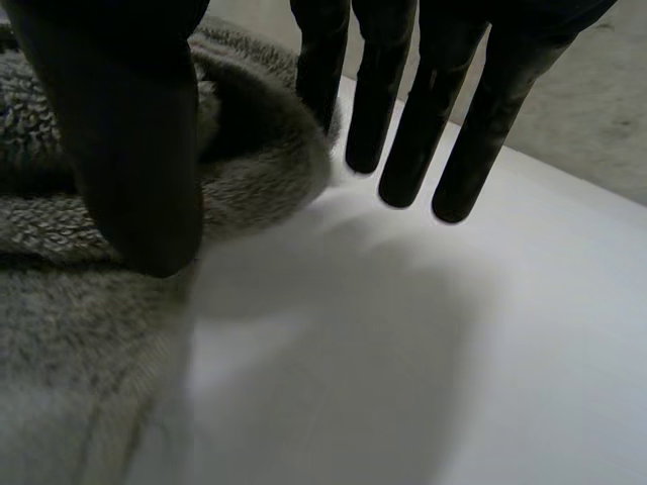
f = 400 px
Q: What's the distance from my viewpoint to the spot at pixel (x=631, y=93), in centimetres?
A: Its depth is about 46.7 cm.
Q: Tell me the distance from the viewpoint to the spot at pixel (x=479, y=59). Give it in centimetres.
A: Roughly 56.4 cm from the viewpoint.
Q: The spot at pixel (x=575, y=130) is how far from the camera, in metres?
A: About 0.509 m.
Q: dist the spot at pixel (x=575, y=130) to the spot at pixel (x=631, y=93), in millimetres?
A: The distance is about 66 mm.
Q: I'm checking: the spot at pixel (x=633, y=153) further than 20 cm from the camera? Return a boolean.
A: true
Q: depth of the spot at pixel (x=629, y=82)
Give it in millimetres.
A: I'd estimate 466 mm.
